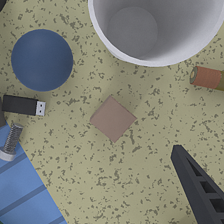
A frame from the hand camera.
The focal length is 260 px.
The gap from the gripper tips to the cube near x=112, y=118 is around 0.131 meters.
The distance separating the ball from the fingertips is 0.121 meters.
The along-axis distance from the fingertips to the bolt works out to 0.122 meters.
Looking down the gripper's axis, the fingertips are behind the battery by 0.132 meters.
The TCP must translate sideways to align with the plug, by 0.054 meters left.
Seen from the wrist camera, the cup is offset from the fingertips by 0.078 meters right.
